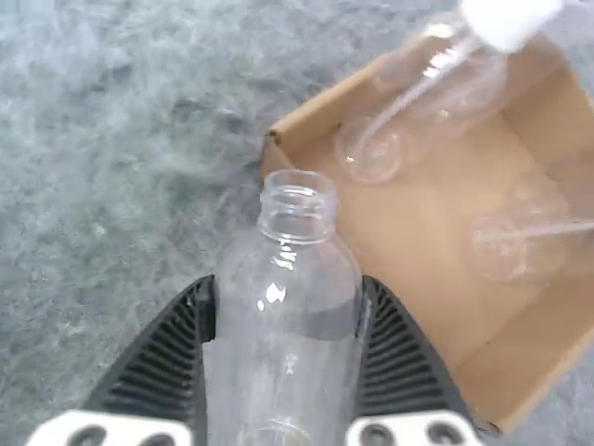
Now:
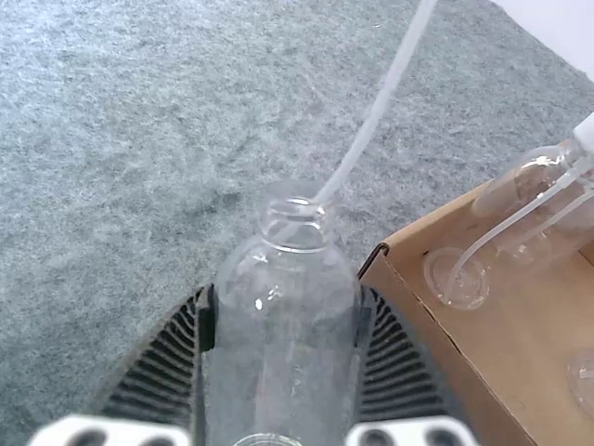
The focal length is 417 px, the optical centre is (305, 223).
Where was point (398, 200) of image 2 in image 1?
[314, 62]
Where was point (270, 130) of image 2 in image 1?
out of view
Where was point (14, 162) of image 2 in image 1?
out of view
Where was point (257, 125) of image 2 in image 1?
out of view
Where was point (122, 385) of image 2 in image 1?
on the gripper
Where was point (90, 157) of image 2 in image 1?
out of view
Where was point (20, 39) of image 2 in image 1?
out of view
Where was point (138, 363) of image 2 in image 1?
on the gripper
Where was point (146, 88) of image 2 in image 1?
out of view
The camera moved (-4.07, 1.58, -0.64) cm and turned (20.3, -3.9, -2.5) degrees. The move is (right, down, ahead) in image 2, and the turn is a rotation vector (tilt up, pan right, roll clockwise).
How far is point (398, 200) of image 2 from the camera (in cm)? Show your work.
Same point in image 1: (314, 62)
Lens distortion: small
With the camera's turn undone = (314, 62) rotated by (-20.3, 3.9, 2.5) degrees = (345, 218)
Parallax in x = 345 − 398 = -53 px
Pixels from centre = 345 − 305 = 40 px
Depth = (focal length × move right − pixels from centre × move ahead) ÷ parallax = (417 × (-4.07) − 40 × (-0.64)) ÷ (-53) = (-1697.19 − (-25.6)) ÷ (-53) = -1671.59 ÷ (-53) = 31.5 cm
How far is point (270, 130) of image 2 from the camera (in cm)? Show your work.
Same point in image 1: out of view, so can't triangulate
Depth ≈ 31.9 cm
